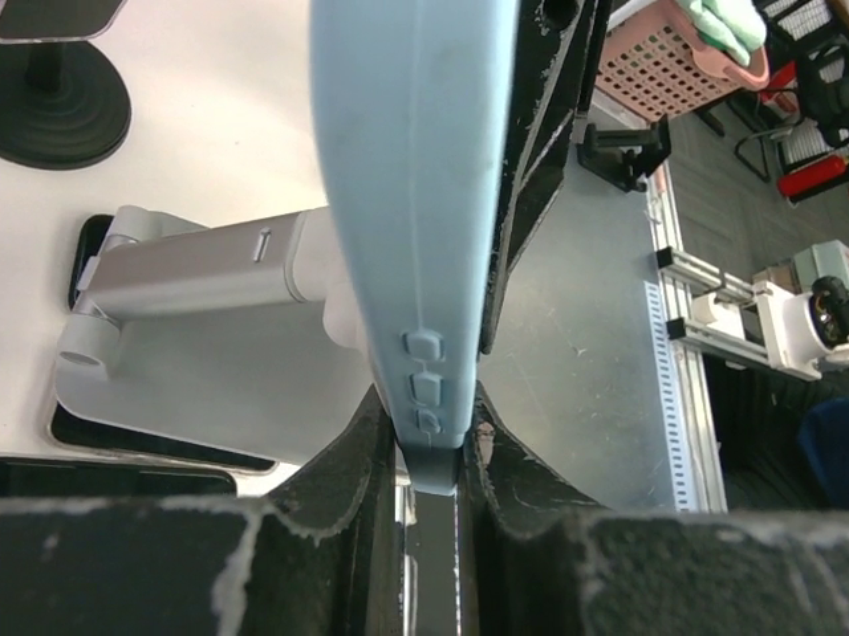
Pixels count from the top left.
### Whether the phone stand near (33, 98) is to the gripper's right.
no

### What distance along the pointing axis separates the jaws from the phone stand near (33, 98)?
~28.1 centimeters

